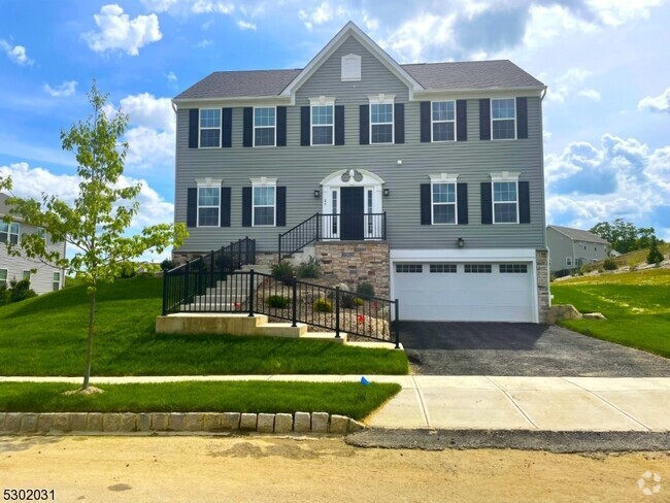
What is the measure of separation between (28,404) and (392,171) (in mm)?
13936

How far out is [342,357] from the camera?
31.3 feet

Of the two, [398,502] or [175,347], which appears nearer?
[398,502]

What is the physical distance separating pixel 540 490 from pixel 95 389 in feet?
20.8

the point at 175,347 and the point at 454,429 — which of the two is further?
the point at 175,347

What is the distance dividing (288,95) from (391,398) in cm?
1413

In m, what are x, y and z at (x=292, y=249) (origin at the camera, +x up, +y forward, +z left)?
(0.05, 17.84, 1.52)

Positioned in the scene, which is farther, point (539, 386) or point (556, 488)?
point (539, 386)

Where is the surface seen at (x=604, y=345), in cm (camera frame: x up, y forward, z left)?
(-230, 1225, -656)

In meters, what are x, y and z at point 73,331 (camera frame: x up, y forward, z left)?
(-1.79, 11.27, 5.85)

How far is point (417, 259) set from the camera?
1789 centimetres

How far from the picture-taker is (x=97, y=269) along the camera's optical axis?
25.6 ft

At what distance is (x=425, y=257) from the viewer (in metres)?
17.8

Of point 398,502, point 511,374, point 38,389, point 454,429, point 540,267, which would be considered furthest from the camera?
point 540,267

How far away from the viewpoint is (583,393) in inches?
303

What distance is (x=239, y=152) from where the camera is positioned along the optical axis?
19016 mm

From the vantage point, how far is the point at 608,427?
628 centimetres

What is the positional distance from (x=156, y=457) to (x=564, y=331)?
13.2 m

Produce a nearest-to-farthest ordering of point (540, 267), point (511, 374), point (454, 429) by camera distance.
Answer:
point (454, 429), point (511, 374), point (540, 267)

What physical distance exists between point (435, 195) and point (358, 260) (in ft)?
13.0

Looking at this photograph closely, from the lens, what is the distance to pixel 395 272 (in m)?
18.1

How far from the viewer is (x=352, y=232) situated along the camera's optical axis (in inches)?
708

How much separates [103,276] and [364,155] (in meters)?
12.3
